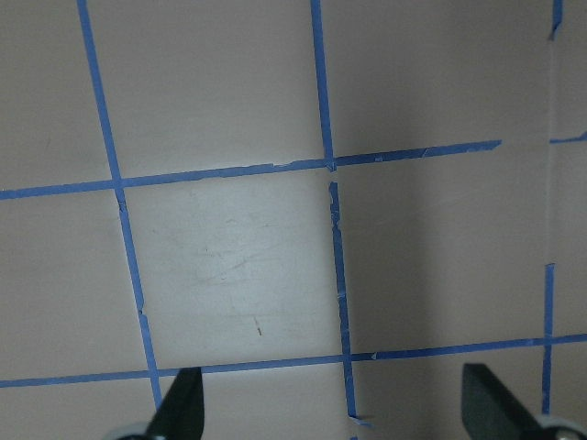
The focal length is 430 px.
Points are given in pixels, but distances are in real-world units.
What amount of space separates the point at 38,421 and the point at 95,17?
1.644ft

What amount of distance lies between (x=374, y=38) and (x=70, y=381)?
546mm

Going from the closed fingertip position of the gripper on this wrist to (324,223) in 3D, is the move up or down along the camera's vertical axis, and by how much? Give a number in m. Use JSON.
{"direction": "up", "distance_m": 0.056}

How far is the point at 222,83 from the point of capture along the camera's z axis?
17.87 inches

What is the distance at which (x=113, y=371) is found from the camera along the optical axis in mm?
532

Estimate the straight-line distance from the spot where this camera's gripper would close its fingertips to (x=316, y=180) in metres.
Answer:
0.33

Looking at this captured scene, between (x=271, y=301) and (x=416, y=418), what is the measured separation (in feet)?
0.79

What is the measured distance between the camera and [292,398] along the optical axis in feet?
1.75

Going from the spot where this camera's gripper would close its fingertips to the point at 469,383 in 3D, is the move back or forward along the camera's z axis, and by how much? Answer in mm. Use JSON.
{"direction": "back", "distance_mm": 22}

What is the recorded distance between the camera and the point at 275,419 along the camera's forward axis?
0.54 meters

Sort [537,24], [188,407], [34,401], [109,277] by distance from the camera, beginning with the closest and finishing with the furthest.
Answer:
[188,407] → [537,24] → [109,277] → [34,401]

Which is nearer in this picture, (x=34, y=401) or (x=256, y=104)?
(x=256, y=104)

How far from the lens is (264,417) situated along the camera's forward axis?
0.54 metres

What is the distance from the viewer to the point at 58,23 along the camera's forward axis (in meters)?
0.44

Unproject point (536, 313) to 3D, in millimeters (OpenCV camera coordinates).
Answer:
(284, 109, 503)

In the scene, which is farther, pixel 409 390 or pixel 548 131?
pixel 409 390

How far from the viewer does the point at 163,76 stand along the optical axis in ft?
1.49

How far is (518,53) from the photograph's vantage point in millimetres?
441

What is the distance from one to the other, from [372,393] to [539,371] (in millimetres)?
205

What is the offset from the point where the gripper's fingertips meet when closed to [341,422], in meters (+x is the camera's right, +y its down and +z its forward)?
(0.045, 0.198, 0.380)

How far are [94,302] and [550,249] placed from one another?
538 mm

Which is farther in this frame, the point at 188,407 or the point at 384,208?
the point at 384,208

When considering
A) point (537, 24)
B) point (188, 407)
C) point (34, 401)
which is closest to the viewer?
point (188, 407)

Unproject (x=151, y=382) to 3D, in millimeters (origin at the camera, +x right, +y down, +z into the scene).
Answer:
(-181, 203, 535)

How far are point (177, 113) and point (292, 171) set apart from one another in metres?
0.14

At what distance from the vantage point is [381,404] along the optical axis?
1.752 ft

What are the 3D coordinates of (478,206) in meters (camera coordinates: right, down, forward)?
(0.204, -0.017, 0.477)
